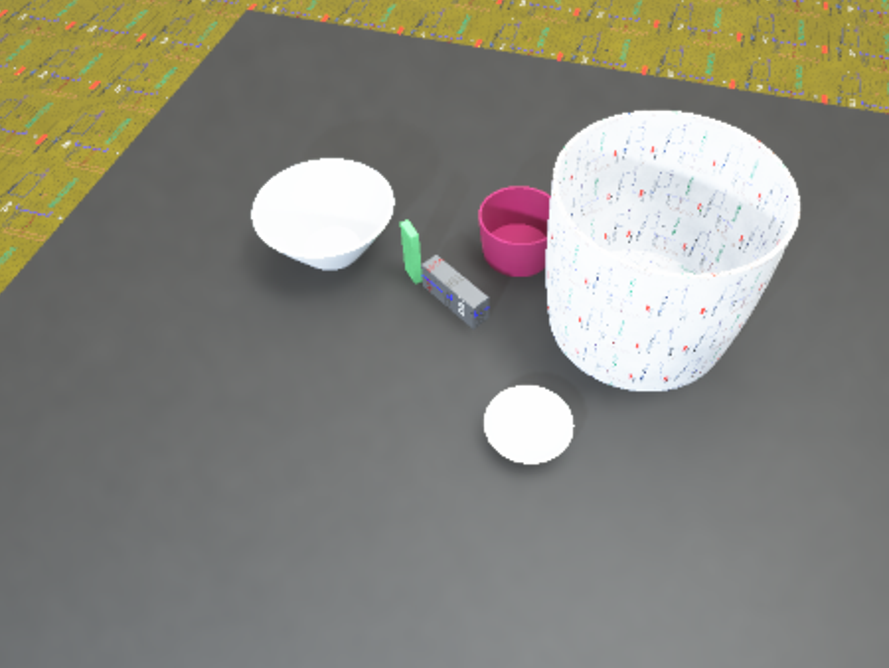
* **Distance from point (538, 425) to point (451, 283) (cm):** 17.2 centimetres
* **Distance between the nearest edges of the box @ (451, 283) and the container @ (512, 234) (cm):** 4.7 centimetres
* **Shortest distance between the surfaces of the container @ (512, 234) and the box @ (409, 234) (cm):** 7.0 centimetres
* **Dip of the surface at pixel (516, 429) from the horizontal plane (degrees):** 0°
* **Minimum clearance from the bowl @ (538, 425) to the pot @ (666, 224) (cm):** 4.6 centimetres
